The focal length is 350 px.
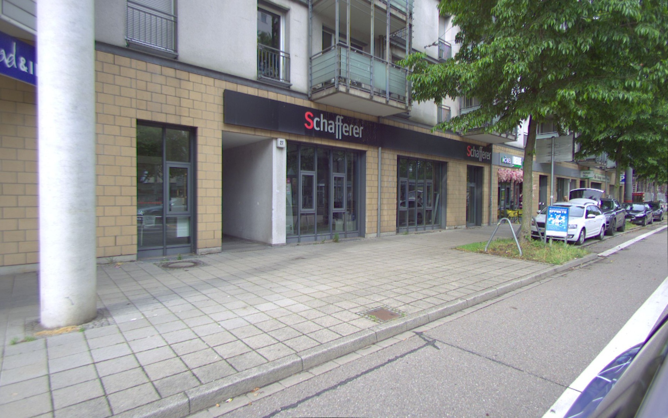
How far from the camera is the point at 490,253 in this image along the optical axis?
9.32 metres

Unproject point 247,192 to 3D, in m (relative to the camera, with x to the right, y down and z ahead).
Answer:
(-2.58, -0.38, 10.89)

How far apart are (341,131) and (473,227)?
9022 mm

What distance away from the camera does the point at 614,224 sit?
51.0 feet

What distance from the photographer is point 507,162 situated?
19.1m

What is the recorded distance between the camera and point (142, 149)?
12.1 m

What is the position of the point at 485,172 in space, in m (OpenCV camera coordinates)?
(7.99, -1.61, 17.72)

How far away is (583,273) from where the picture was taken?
24.3 feet

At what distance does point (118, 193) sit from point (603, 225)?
16665 millimetres

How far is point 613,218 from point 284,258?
15608 millimetres

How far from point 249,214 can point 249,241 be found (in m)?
0.80

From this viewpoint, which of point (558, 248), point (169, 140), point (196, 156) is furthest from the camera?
point (169, 140)

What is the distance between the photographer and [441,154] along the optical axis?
14.8 metres

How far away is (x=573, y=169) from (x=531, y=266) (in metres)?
24.5

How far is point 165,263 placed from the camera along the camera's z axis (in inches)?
286

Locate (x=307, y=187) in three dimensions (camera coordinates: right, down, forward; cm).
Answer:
(-132, -99, 2098)

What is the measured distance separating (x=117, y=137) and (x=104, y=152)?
373 millimetres

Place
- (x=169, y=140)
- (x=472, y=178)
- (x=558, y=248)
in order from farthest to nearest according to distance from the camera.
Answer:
(x=472, y=178), (x=169, y=140), (x=558, y=248)

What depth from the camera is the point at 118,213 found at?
23.7 ft

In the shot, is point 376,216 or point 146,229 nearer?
point 146,229

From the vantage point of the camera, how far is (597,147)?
74.6 ft

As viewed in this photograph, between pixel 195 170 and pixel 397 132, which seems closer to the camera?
pixel 195 170

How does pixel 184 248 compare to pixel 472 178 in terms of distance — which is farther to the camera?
pixel 472 178
